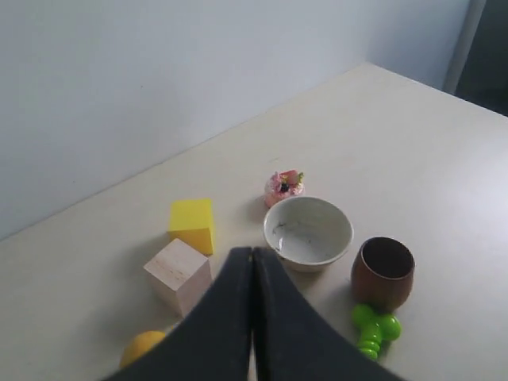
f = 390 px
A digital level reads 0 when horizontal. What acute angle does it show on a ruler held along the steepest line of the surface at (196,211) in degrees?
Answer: 0
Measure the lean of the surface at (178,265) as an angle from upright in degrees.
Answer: 89
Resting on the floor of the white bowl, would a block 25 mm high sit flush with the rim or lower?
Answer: yes
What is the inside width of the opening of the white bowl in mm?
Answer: 120
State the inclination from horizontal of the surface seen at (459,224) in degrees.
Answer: 0
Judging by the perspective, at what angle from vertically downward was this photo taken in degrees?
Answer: 47
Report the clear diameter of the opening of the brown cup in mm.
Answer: 62
